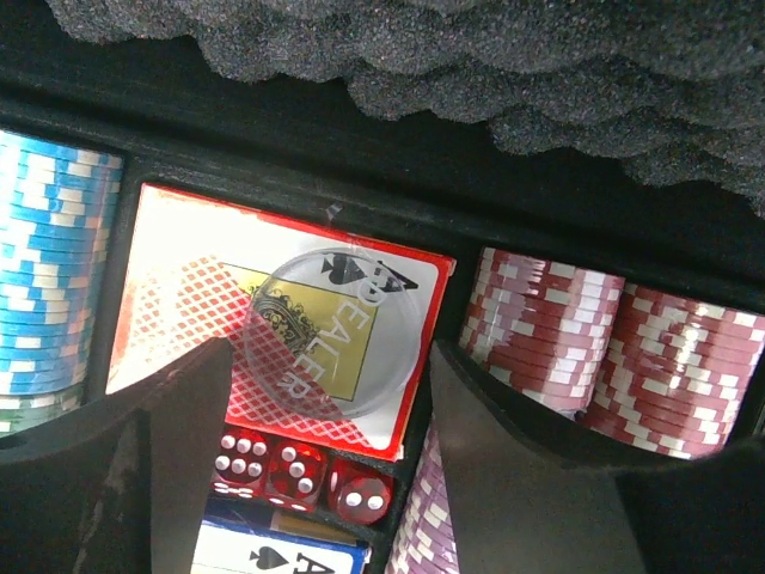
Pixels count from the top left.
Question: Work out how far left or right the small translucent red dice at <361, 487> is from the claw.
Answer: 1.0 cm to the right.

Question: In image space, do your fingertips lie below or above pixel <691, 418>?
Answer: Above.

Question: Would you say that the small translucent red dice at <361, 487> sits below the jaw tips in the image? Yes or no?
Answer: Yes.

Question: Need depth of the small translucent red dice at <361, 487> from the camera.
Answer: 16.3 cm.

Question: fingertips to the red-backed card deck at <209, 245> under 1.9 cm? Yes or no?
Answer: No.

